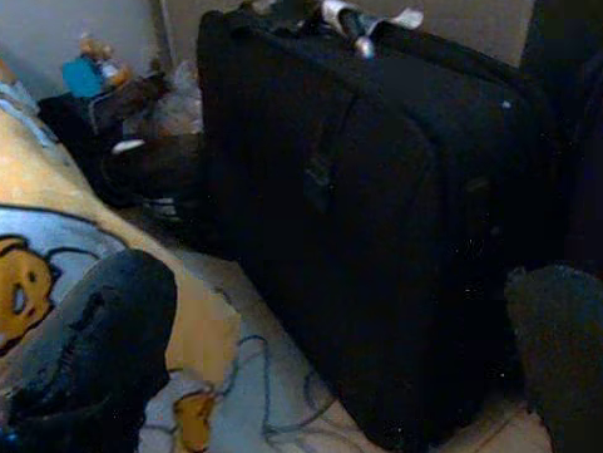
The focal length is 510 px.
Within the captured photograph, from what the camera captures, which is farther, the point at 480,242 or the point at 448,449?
the point at 448,449

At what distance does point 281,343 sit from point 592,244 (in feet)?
1.902

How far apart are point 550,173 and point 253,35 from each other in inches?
17.64

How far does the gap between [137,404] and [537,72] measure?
713mm

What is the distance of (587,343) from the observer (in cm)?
7.5

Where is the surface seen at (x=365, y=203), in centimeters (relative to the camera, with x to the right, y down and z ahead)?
(7.3, -2.6, 58.2)

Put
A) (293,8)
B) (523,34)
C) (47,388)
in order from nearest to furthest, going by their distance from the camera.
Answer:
(47,388), (523,34), (293,8)

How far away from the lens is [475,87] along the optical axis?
560 mm

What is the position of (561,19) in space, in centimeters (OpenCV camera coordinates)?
(32.9, -26.2, 64.4)

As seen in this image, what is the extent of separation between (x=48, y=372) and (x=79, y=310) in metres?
0.012

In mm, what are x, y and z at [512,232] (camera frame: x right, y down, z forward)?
(246, 7, 591)

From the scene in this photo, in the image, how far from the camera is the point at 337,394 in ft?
2.742

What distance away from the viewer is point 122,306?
0.077 meters

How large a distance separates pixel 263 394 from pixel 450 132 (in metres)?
0.602

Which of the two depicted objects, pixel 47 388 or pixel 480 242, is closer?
pixel 47 388

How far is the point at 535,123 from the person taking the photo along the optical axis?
1.822 ft

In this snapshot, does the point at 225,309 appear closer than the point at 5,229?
No

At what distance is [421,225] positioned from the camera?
0.526 m

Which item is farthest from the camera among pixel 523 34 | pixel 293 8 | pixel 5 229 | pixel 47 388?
pixel 293 8

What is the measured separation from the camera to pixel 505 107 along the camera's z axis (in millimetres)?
537

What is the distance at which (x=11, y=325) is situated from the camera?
1.569ft

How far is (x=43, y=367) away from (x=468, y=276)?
0.558m

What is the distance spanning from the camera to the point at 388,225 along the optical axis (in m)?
0.560
